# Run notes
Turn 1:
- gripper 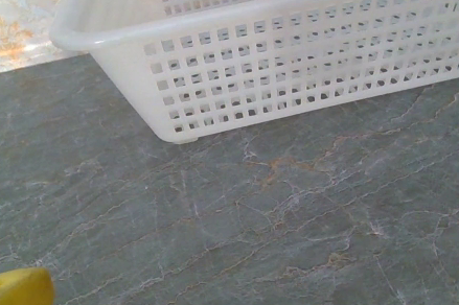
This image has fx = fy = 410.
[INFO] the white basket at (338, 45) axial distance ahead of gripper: 18 centimetres
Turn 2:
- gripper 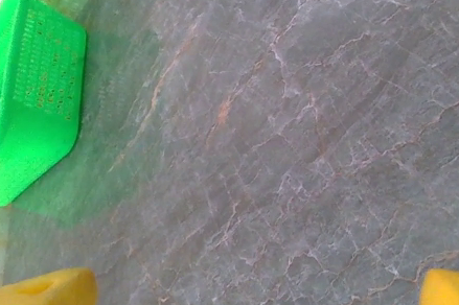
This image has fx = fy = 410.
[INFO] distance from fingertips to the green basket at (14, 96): 44 centimetres
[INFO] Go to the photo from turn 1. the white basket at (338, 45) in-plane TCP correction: right 5 centimetres, up 1 centimetre
